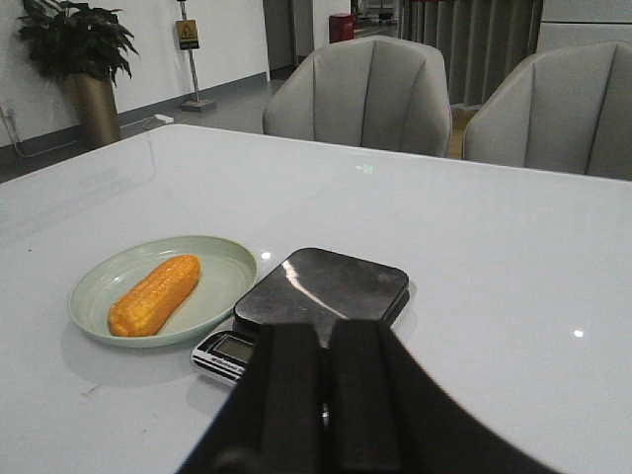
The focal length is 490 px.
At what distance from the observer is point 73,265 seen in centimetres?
62.8

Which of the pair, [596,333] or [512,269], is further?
[512,269]

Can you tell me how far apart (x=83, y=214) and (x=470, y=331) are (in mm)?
600

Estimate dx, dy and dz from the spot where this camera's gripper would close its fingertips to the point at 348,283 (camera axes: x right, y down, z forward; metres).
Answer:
(0.032, 0.027, 0.373)

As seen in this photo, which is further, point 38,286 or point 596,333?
point 38,286

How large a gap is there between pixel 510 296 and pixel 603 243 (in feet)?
0.606

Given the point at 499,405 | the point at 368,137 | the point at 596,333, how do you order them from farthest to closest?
1. the point at 368,137
2. the point at 596,333
3. the point at 499,405

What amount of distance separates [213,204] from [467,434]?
729 millimetres

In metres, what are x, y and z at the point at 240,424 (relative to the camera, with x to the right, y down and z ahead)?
(-0.011, 0.031, 0.077)

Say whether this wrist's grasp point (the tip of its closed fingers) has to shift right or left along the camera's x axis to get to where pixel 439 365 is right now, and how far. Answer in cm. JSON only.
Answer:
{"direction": "right", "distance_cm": 11.1}

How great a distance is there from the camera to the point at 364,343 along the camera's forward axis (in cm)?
10.0

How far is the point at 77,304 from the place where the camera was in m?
0.509

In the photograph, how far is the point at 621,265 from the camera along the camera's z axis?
56.8 centimetres

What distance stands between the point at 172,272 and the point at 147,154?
0.575m

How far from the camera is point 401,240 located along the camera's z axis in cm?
64.2

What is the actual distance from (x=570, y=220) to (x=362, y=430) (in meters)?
0.688

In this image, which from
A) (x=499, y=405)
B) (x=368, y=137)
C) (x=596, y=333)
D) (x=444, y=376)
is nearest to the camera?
(x=499, y=405)

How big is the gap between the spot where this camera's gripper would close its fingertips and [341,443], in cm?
4.1

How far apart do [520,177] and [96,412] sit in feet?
2.315

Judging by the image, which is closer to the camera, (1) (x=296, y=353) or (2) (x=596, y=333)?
(1) (x=296, y=353)

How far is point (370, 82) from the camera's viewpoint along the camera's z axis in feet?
4.120

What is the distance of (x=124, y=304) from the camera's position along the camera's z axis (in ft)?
1.531

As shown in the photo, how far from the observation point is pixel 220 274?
572mm

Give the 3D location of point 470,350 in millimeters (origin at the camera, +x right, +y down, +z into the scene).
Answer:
(146, 116, 454)

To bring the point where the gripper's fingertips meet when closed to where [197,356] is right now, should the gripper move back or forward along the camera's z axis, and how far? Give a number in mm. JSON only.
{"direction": "forward", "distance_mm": 311}

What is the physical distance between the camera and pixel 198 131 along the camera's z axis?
1.157 meters

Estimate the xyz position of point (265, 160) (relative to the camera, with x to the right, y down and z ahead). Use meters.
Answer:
(-0.094, -0.128, 0.953)
